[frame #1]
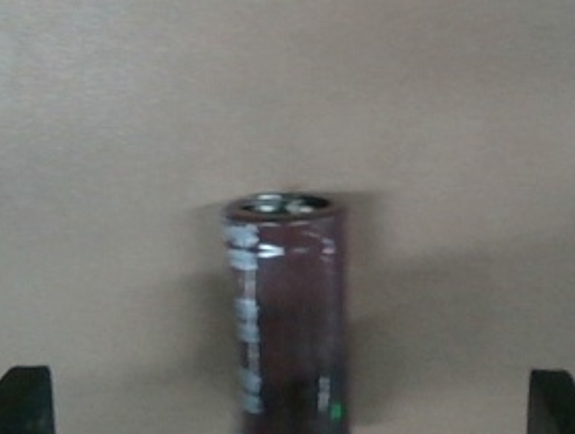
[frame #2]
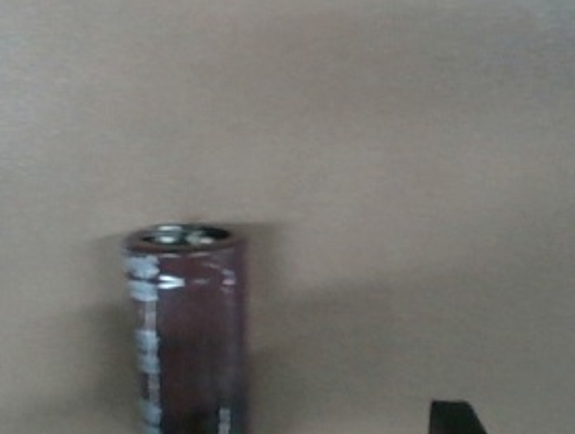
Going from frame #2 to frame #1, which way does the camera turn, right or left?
Left
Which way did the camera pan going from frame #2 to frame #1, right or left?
Left
